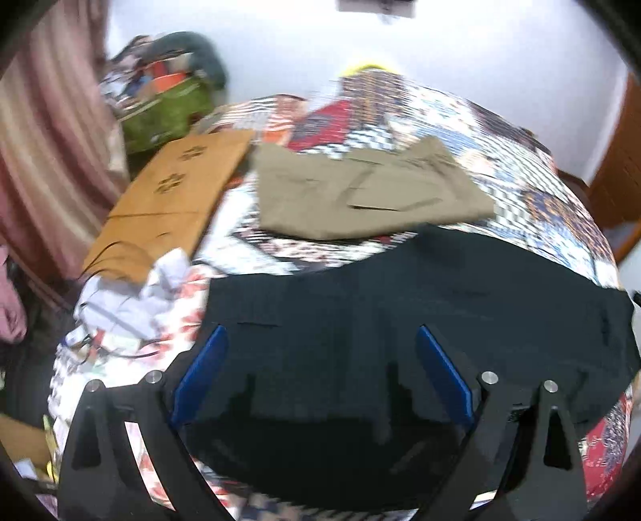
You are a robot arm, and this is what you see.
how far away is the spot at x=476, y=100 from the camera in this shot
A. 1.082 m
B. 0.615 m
A
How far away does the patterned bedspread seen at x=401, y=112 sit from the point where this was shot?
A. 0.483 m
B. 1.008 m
A
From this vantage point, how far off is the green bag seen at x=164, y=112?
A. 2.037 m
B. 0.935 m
B
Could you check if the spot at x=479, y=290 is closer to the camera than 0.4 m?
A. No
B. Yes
B
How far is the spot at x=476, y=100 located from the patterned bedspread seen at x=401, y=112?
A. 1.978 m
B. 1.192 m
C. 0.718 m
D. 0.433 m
B
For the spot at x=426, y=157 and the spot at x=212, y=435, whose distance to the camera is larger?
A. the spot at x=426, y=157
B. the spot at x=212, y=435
A
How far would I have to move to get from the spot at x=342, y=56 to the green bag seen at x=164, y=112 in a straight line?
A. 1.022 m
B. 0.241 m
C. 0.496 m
A
